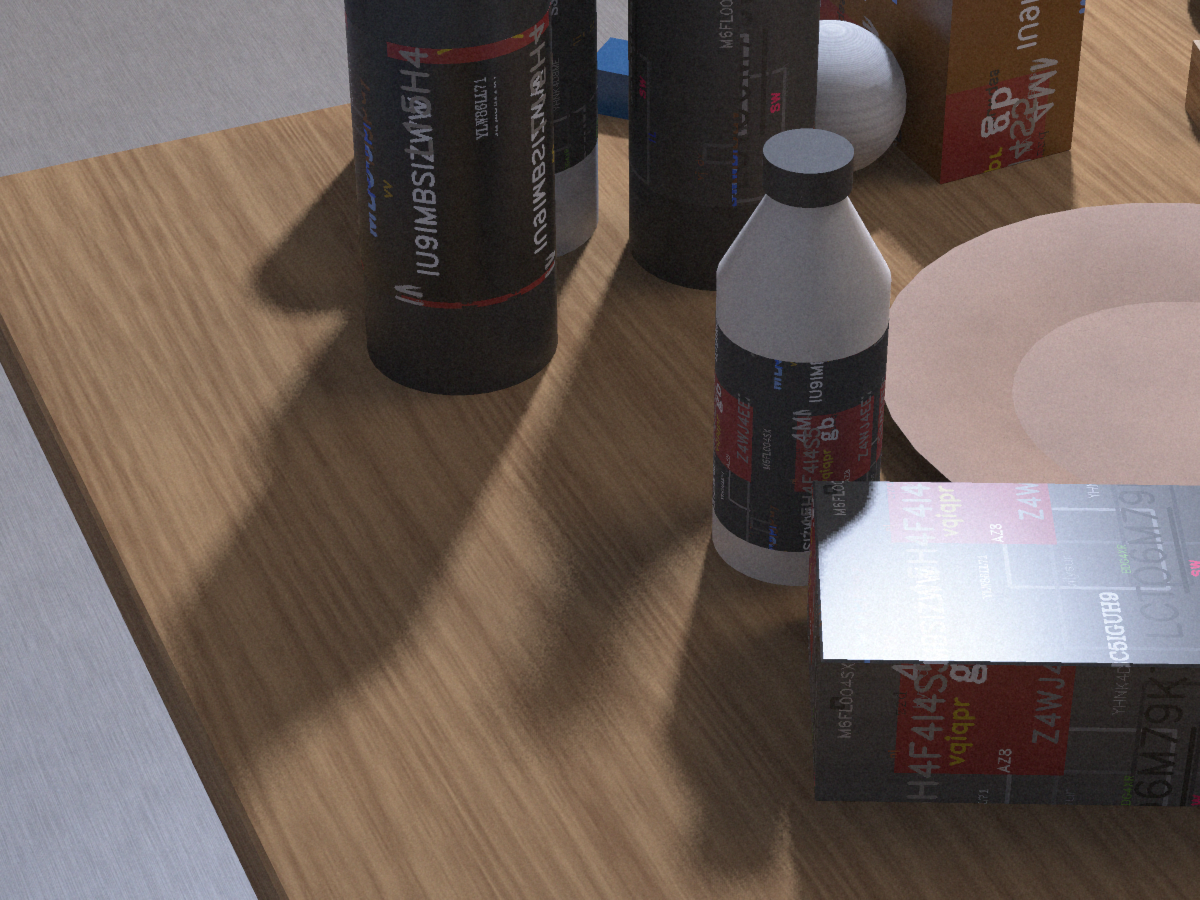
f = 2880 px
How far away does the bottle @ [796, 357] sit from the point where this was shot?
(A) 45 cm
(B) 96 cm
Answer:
B
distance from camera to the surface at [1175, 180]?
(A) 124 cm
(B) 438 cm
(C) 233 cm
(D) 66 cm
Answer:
A
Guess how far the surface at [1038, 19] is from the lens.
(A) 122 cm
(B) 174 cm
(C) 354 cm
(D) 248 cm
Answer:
A
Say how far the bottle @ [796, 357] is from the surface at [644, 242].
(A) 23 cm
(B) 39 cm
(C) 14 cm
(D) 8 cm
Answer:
A
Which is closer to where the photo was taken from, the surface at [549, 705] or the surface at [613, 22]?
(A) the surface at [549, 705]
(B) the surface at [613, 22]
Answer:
A
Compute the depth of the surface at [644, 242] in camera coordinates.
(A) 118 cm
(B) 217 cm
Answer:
A
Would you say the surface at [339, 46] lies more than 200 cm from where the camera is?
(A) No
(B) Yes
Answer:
B
